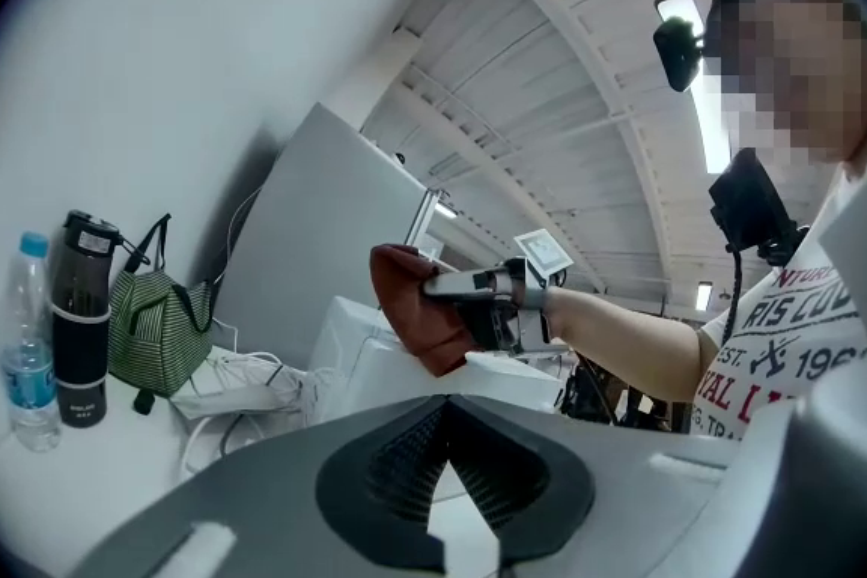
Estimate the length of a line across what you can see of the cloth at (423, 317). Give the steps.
Physical span ≈ 16.2 cm
Edge pixels: (395, 245), (446, 372)
Span in the image = √((446 - 395)² + (372 - 245)²) = 137 px
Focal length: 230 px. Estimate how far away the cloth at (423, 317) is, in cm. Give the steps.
Distance = focal length · physical span / span in the image = 230 · 16.2 / 137 = 27.2 cm
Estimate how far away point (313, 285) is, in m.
0.630
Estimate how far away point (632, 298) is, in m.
3.666
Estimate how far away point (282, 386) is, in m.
0.431
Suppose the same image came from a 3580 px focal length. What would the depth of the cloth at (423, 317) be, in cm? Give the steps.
Distance = focal length · physical span / span in the image = 3580 · 16.2 / 137 = 423.3 cm
